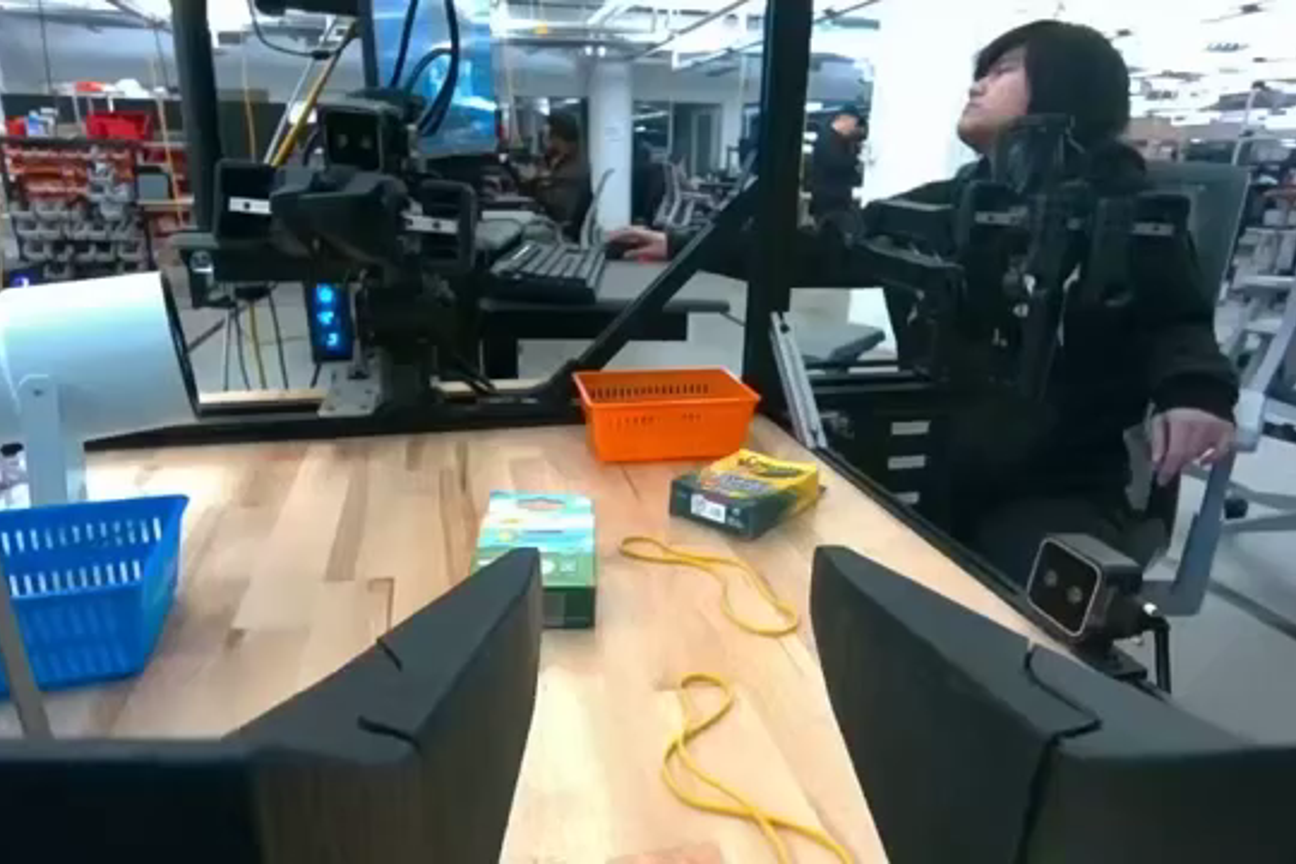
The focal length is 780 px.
[request] How wide must the gripper open to fit around the orange tray at (661, 411)? (in cm)
[reply] about 14.9 centimetres
[request] If you stretched a string from the orange tray at (661, 411) straight to the blue tray at (90, 553), how long would it be? (in cm)
[reply] about 42.5 centimetres
[request] What's the camera's distance to the blue tray at (90, 553)? (in cm)
[reply] about 45.2 centimetres
